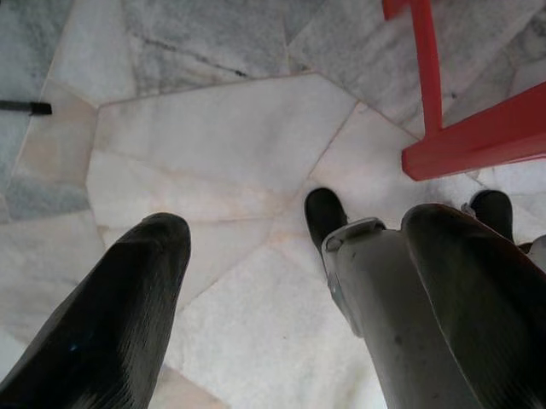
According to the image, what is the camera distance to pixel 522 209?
2.021 ft

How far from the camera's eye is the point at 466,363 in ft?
0.25

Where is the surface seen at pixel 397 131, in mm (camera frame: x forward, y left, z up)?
(612, -218, 134)

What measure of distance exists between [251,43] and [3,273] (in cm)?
65.6

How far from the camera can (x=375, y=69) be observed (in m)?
0.60

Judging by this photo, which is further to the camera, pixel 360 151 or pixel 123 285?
pixel 360 151

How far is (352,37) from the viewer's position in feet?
1.97

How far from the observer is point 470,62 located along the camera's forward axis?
59.4 cm

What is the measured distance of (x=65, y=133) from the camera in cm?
64.7

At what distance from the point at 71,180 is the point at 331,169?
49.1cm

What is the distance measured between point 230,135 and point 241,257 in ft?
0.74

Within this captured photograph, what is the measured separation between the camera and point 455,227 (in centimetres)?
8.1

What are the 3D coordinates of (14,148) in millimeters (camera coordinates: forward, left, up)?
(657, 500, 112)

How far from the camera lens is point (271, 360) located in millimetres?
663

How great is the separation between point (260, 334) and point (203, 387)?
0.525 ft

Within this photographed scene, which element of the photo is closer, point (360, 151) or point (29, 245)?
point (360, 151)

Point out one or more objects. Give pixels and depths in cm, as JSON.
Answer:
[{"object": "pale marble floor", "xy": [214, 145], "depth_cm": 63.2}]

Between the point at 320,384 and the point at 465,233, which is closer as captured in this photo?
the point at 465,233
